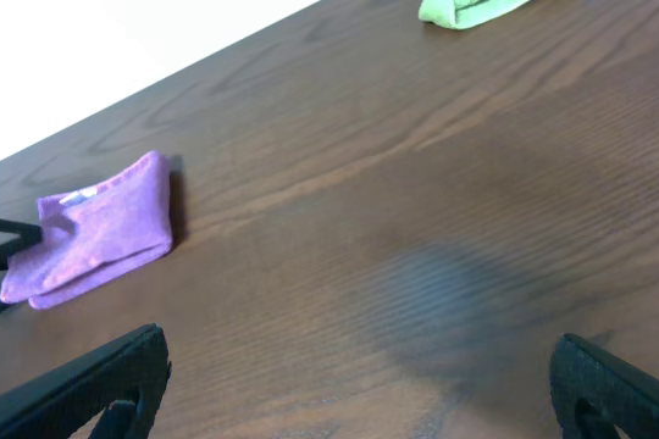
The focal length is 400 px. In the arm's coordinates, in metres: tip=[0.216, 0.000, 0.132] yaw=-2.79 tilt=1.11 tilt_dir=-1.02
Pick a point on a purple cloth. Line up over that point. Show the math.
Purple cloth: pixel (104, 221)
Where the gripper would land: below the picture
Gap right in the picture ≈ -0.283 m
Gap up in the picture ≈ 0.178 m
Picture right, in the arm's axes = (cos(yaw), sin(yaw)) = (cos(-2.79), sin(-2.79)) = (-0.939, -0.344)
Picture up, in the arm's axes = (-sin(yaw), cos(yaw)) = (0.344, -0.939)
Move = gap right × picture right + gap up × picture up = -0.283 × (-0.939, -0.344) + 0.178 × (0.344, -0.939) = (0.327, -0.070) m
New position = tip + move = (0.216, 0.000) + (0.327, -0.070) = (0.543, -0.070) m
Length of the move = √(0.327² + (-0.070)²) = 0.334 m
Already lined up (within 0.02 m)? 0.334 ≥ 0.02, so no
